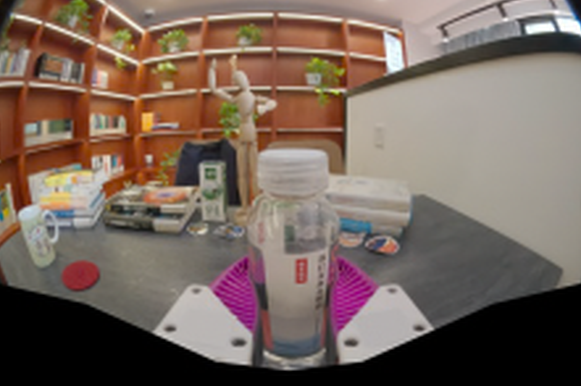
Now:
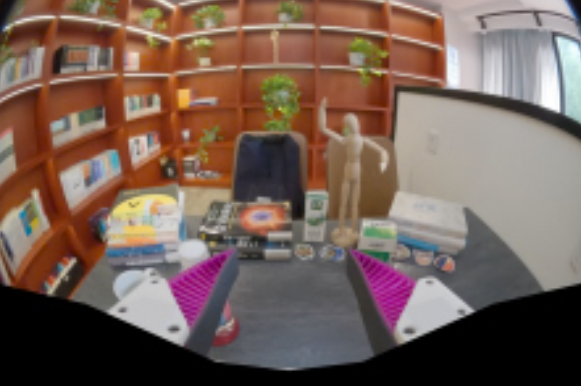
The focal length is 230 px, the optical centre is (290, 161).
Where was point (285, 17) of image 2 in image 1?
[244, 40]
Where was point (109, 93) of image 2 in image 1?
[77, 107]
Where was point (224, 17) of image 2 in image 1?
[188, 41]
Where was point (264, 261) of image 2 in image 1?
[154, 233]
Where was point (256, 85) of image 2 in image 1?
[215, 109]
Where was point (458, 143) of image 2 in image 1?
[404, 127]
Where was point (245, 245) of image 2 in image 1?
[140, 216]
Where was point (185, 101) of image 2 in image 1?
[148, 124]
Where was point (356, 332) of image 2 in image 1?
hidden
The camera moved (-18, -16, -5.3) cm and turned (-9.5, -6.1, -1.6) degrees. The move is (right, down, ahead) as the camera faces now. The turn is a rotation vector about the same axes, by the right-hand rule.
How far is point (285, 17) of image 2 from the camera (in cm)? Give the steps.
Match in image 1: (244, 40)
Lens distortion: too large to triangulate
Depth by eye ≈ 204.0 cm
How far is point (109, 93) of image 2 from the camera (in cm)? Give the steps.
Match in image 1: (77, 107)
Lens distortion: too large to triangulate
Depth by eye ≈ 138.5 cm
